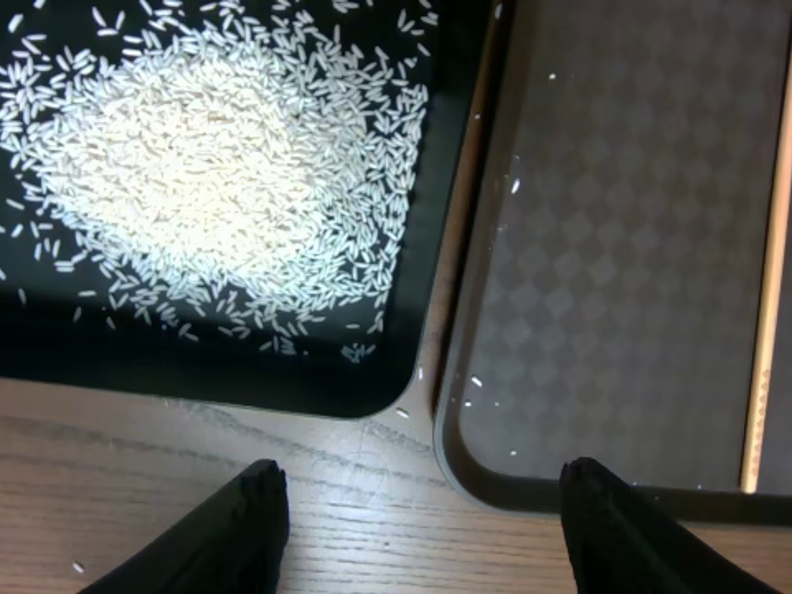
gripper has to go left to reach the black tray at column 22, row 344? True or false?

true

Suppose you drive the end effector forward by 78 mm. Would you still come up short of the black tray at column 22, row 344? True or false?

true

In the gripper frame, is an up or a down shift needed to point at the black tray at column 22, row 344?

down

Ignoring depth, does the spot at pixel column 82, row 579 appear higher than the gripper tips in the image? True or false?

false

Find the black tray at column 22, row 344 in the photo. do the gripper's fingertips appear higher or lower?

lower

